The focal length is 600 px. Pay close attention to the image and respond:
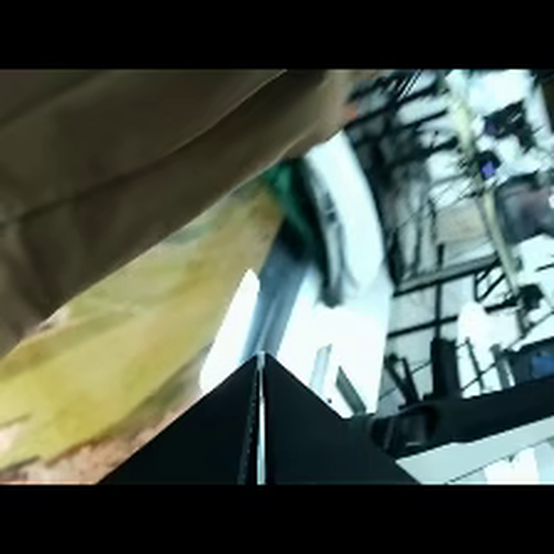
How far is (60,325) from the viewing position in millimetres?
485

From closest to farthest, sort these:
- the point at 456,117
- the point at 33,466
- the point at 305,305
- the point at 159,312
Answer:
the point at 33,466, the point at 159,312, the point at 305,305, the point at 456,117

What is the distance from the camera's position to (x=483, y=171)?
2538 millimetres

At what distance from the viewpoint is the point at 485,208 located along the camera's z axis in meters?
2.65

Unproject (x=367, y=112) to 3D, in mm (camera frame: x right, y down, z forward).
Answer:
(446, -712, 2428)

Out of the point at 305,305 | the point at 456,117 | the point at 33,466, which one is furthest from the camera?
the point at 456,117

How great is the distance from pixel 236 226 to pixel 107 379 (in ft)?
1.02

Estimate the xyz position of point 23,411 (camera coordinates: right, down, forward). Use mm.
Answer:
(-172, 92, 434)

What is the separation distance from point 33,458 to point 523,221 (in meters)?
2.95

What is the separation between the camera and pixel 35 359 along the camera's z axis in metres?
0.46

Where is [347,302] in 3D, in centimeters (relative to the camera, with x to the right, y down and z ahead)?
(14.6, 2.7, 97.4)

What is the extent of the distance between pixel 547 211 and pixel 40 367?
291.2 cm

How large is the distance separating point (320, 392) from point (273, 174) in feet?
0.99

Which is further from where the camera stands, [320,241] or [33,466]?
[320,241]

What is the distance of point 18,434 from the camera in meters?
0.43

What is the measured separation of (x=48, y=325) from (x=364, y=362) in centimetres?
62.5

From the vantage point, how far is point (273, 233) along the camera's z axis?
0.83 meters

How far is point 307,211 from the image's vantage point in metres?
0.88

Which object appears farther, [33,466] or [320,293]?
[320,293]

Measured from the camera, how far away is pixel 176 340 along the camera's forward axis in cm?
60.3

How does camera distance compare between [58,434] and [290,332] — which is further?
[290,332]

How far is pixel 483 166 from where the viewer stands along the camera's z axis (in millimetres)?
2526

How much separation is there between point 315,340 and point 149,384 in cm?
35.8
